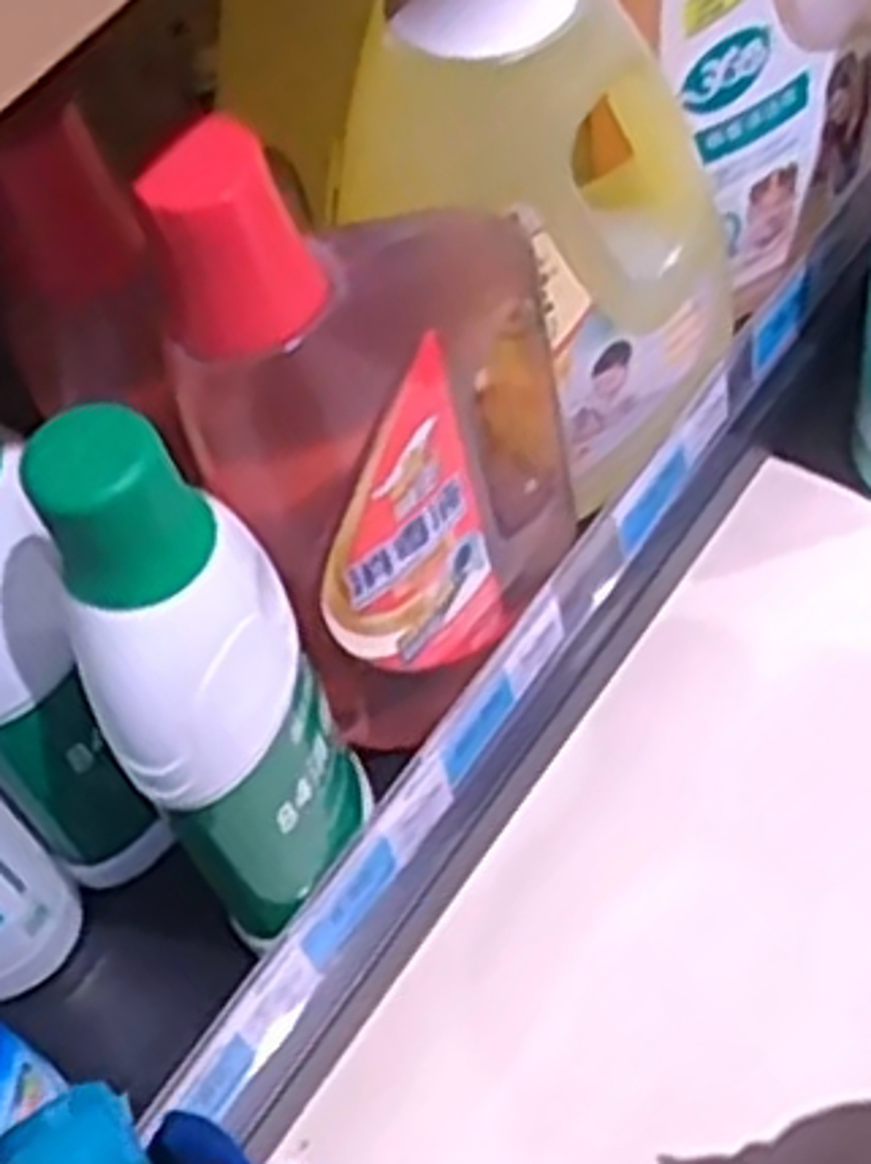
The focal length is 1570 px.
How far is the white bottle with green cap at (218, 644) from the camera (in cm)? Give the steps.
Edge pixels: (58, 414), (284, 933)
Physical size ~ 18.6 cm
Size in pixels = sqrt((284 - 58)**2 + (933 - 414)**2) = 566 px
Distance = focal length * physical size / size in pixels = 1570 * 18.6 / 566 = 51.6 cm
